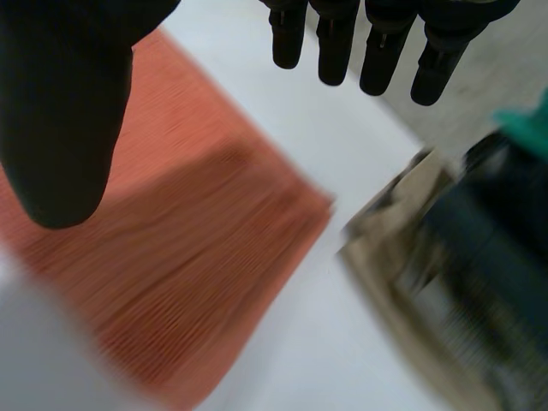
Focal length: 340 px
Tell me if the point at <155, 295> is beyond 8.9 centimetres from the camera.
yes

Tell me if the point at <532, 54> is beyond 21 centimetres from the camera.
yes

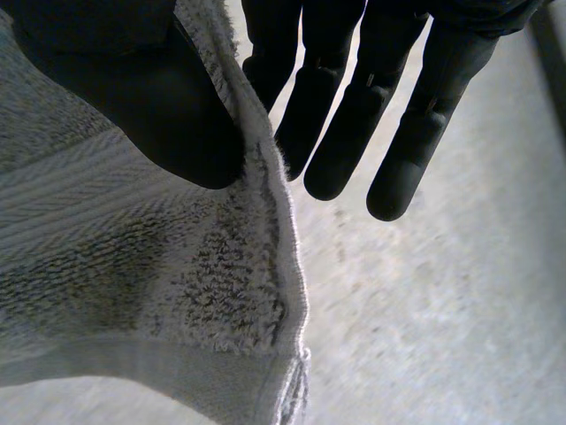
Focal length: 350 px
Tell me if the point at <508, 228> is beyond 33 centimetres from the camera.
yes

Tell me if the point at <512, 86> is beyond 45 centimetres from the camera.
yes

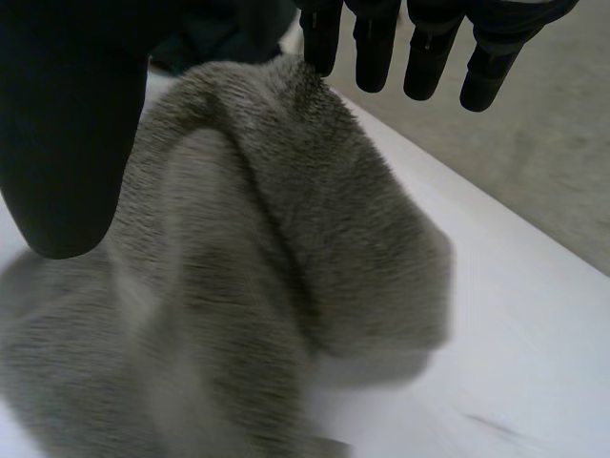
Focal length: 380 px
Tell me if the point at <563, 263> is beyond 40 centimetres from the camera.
yes

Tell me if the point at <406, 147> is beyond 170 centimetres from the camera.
no

